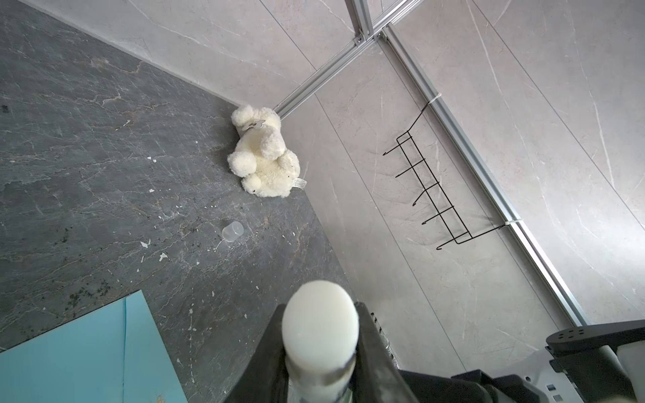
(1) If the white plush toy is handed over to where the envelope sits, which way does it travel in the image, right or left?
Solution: Left
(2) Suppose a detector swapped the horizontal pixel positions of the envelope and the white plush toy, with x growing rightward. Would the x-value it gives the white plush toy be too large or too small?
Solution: Too small
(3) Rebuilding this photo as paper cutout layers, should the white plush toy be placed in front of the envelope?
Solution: No
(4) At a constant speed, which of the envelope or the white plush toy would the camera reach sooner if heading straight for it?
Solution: The envelope
